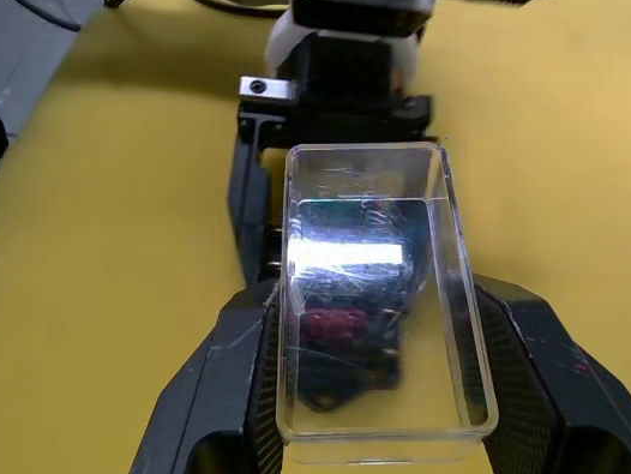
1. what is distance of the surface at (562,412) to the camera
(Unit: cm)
~5.7 centimeters
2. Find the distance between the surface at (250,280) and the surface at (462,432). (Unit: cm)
~10.6 centimeters
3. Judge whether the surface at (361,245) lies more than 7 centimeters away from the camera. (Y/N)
Y
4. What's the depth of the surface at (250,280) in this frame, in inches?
~6.5 inches
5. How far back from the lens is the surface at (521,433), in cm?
~6.6 centimeters
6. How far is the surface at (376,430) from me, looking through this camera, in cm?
~7.4 centimeters
